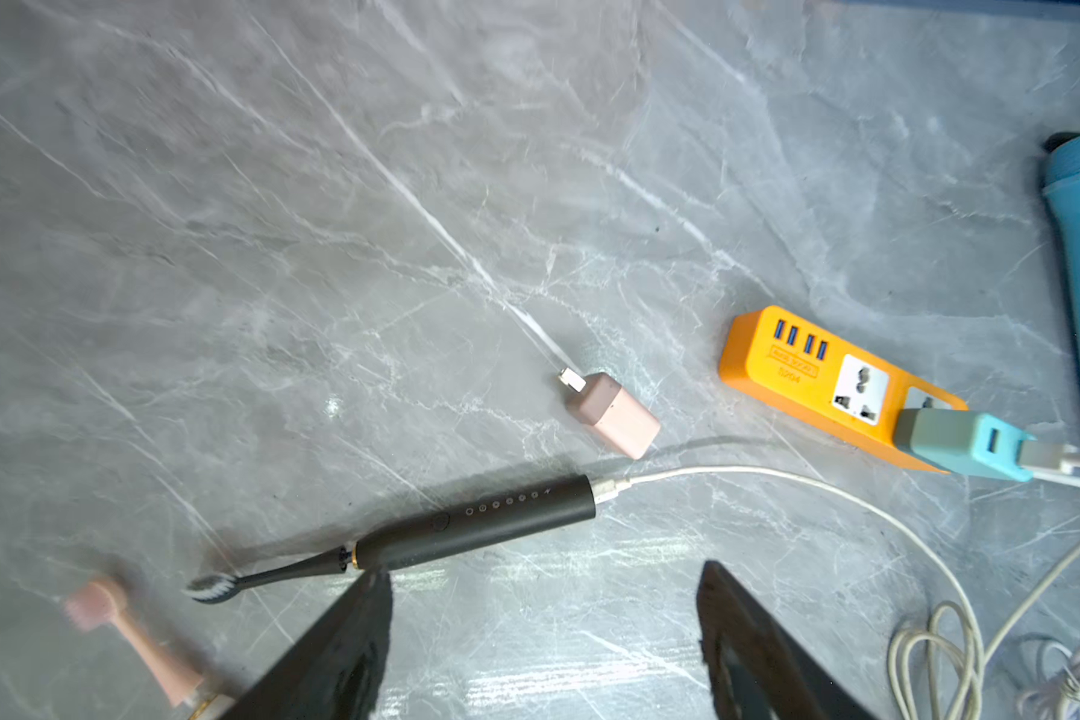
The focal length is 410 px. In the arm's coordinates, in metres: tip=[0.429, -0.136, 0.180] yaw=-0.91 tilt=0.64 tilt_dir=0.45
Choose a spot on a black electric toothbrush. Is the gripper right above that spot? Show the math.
Black electric toothbrush: pixel (483, 522)
Where the gripper would land: (509, 484)
Gap right in the image ≈ -0.016 m
Gap up in the image ≈ -0.017 m
Image right, in the arm's axes = (cos(yaw), sin(yaw)) = (cos(-0.91), sin(-0.91)) = (0.614, -0.790)
Image up, in the arm's axes = (-sin(yaw), cos(yaw)) = (0.790, 0.614)
Move = gap right × image right + gap up × image up = -0.016 × (0.614, -0.790) + (-0.017) × (0.790, 0.614) = (-0.023, 0.002) m
Target = tip + move = (0.429, -0.136) + (-0.023, 0.002) = (0.406, -0.134) m
Length of the move = √((-0.023)² + 0.002²) = 0.023 m
Lined up (within 0.02 m)? 0.023 ≥ 0.02, so no
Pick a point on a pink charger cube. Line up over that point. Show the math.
Pink charger cube: pixel (615, 416)
Where the gripper would land: (509, 484)
Gap right in the image ≈ 0.055 m
Gap up in the image ≈ 0.038 m
Image right, in the arm's axes = (cos(yaw), sin(yaw)) = (cos(-0.91), sin(-0.91)) = (0.614, -0.790)
Image up, in the arm's axes = (-sin(yaw), cos(yaw)) = (0.790, 0.614)
Move = gap right × image right + gap up × image up = 0.055 × (0.614, -0.790) + 0.038 × (0.790, 0.614) = (0.064, -0.020) m
Target = tip + move = (0.429, -0.136) + (0.064, -0.020) = (0.493, -0.156) m
Length of the move = √(0.064² + (-0.020)²) = 0.067 m
Lined up before moving (within 0.02 m)? 0.067 ≥ 0.02, so no
